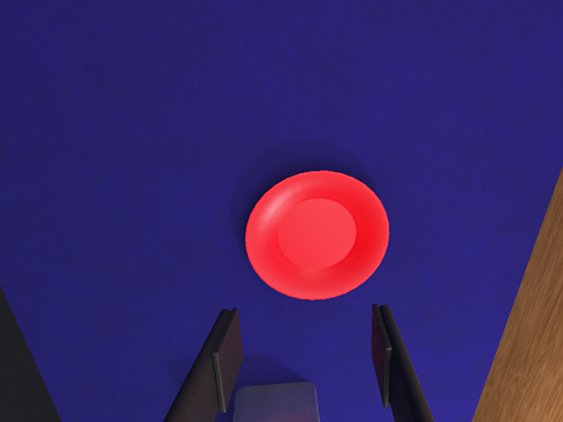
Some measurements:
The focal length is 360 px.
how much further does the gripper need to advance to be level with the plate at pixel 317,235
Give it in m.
0.278 m forward.
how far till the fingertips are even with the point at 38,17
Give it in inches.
8.8 in more.
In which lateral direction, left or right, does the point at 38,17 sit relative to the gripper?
Going by the photo, left.
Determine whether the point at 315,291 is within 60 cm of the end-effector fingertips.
yes
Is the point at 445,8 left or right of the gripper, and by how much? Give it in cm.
Best guess: 11.6 cm right.
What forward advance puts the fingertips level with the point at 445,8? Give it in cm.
Approximately 25.8 cm.
